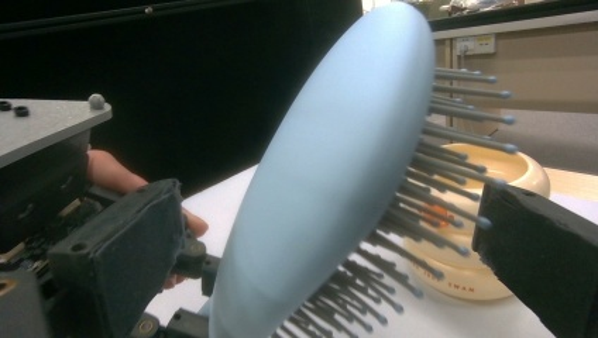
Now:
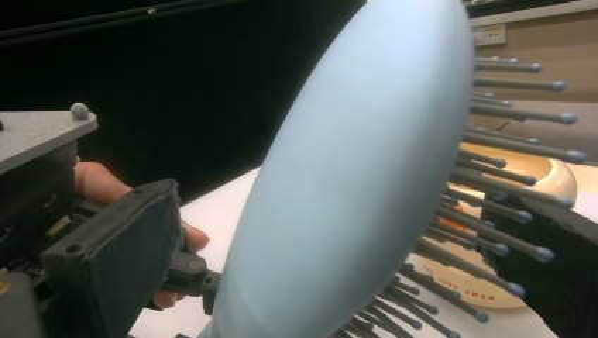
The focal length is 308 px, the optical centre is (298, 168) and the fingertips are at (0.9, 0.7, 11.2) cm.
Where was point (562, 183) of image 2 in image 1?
[537, 184]
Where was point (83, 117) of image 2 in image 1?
[100, 107]
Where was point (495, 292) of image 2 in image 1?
[476, 284]
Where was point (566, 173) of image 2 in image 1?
[541, 175]
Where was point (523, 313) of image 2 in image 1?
[500, 305]
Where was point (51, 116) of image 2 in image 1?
[71, 105]
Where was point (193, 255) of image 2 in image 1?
[194, 240]
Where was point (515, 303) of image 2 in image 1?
[494, 295]
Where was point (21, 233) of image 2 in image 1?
[39, 211]
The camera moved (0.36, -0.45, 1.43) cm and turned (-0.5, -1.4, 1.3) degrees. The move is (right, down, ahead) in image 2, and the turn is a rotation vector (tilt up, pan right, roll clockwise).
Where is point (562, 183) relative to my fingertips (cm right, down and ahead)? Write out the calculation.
Same point in image 1: (537, 184)
Lens distortion: small, but the shift is too small to rely on once the turn is undone
Depth by eye: about 19.2 cm
Right of the camera = (x - centre x) * depth / focal length = (562 - 298) * 19.2 / 308 = 16.5 cm
Down from the camera = (y - centre y) * depth / focal length = (183 - 168) * 19.2 / 308 = 0.9 cm
Offset = (right, down, depth) - fingertips = (16.5, 0.9, 19.2) - (0.9, 0.7, 11.2) = (15.6, 0.2, 8.0) cm
Between the fingers? no
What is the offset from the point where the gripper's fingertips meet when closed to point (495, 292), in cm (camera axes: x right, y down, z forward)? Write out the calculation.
Same point in image 1: (476, 284)
Lens distortion: small
Without the rotation = (476, 284) rotated by (0.5, 1.4, -1.3) degrees = (488, 278)
Disparity in y = 278 - 292 = -14 px
Pixels from centre = 278 - 168 = 110 px
Depth = (focal length * move down - pixels from centre * move ahead) / disparity = (308 * (-0.45) - 110 * 1.43) / (-14) = (-138.6 - 157.3) / (-14) = -295.9 / (-14) = 21.1 cm
Right of the camera: about 13.7 cm
Down from the camera: about 8.6 cm
Offset = (right, down, depth) - fingertips = (13.7, 8.6, 21.1) - (0.9, 0.7, 11.2) = (12.8, 7.9, 9.9) cm
Between the fingers? no
